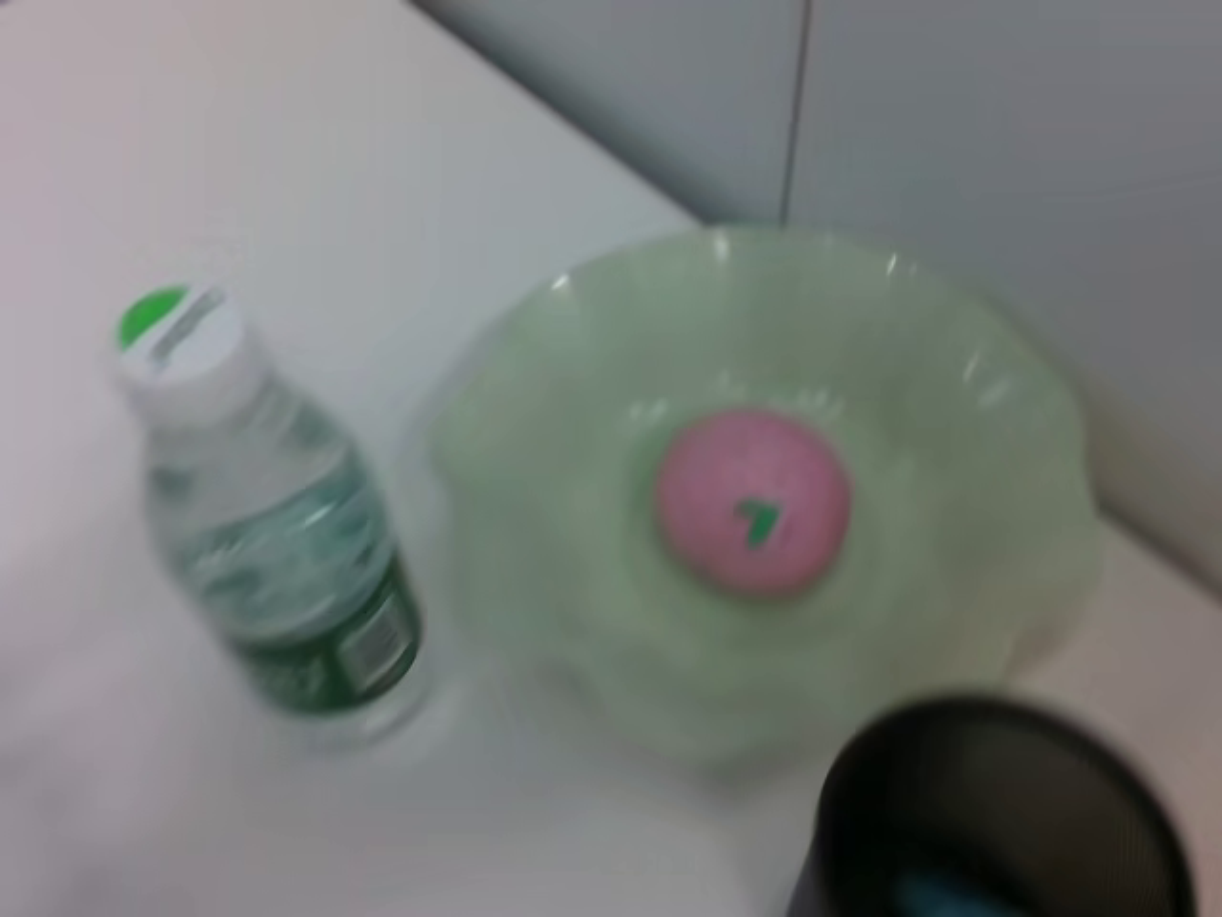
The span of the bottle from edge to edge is 5.6 cm.
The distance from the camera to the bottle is 29.1 cm.
